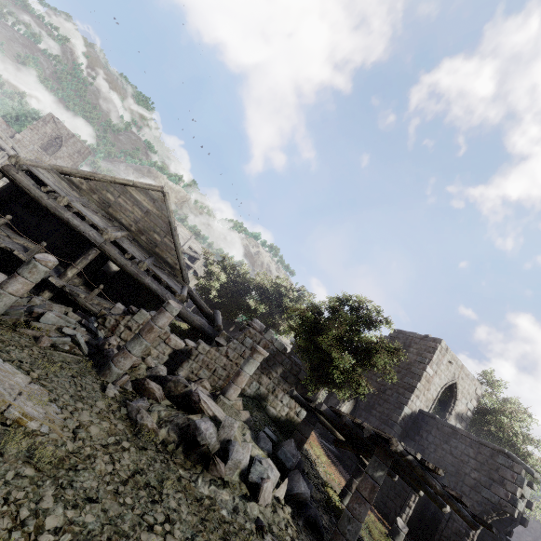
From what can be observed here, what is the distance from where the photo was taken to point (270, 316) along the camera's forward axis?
1099 inches

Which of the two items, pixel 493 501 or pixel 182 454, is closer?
pixel 182 454

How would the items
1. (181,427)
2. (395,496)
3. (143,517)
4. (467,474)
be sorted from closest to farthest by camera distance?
1. (143,517)
2. (181,427)
3. (467,474)
4. (395,496)

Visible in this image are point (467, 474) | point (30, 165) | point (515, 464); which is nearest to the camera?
point (30, 165)

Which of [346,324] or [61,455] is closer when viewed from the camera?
[61,455]

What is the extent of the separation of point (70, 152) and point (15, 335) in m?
40.3

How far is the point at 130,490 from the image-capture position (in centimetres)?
571

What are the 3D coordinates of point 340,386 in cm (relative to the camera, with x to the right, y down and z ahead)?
(344, 569, 1470)

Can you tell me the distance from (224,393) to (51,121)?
44675 mm

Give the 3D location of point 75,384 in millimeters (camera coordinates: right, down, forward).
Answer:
(-4796, 2800, 7628)

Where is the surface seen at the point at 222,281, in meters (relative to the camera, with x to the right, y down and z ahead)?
(-4.51, 1.03, 28.27)

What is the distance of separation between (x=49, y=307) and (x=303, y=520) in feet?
32.7

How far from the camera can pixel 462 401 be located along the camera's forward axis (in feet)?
67.2

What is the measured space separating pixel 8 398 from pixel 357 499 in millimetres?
8478

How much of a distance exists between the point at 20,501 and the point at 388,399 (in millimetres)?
19635

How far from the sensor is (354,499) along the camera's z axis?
27.1 feet

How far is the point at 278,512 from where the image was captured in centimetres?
756

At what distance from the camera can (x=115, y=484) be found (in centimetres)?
562

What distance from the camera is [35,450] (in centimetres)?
525

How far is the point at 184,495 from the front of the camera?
6.38 m

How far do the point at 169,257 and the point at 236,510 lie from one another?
12188 millimetres

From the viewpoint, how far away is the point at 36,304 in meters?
10.3

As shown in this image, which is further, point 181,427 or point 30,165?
point 30,165
